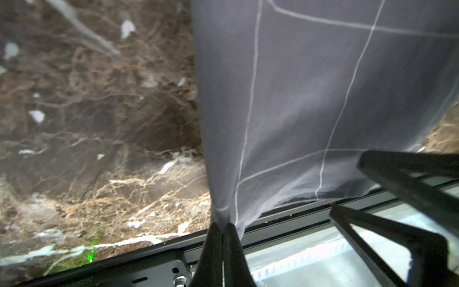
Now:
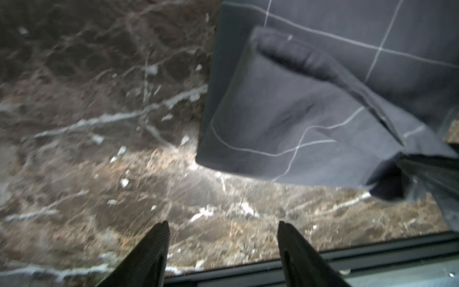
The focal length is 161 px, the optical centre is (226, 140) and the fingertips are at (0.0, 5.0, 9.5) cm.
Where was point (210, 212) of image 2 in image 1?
[186, 158]
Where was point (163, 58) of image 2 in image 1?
out of view
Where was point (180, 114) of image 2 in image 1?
out of view
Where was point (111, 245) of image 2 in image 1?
[49, 220]
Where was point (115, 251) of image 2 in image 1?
[58, 227]
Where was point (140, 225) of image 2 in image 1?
[86, 186]
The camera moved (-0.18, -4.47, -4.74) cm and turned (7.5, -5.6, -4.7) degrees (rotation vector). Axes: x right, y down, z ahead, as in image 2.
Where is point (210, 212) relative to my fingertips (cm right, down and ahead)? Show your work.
In image 1: (186, 158)
Lens distortion: small, but non-square pixels can throw off triangulation
Estimated depth ≈ 16.9 cm
Right of the camera ≈ -1.7 cm
Down from the camera ≈ 7.1 cm
Offset = (right, down, depth) - fingertips = (-1.7, 7.1, 16.9) - (0.0, 5.0, 9.5) = (-1.7, 2.1, 7.4) cm
Would the fingertips close on that exact spot? no
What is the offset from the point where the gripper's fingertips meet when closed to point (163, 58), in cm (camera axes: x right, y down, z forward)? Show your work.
In image 1: out of view, so can't triangulate
Estimated depth ≈ 11.8 cm
Right of the camera ≈ -4.6 cm
Down from the camera ≈ -5.6 cm
Offset = (right, down, depth) - fingertips = (-4.6, -5.6, 11.8) - (0.0, 5.0, 9.5) = (-4.6, -10.6, 2.3) cm
Would the fingertips close on that exact spot? no
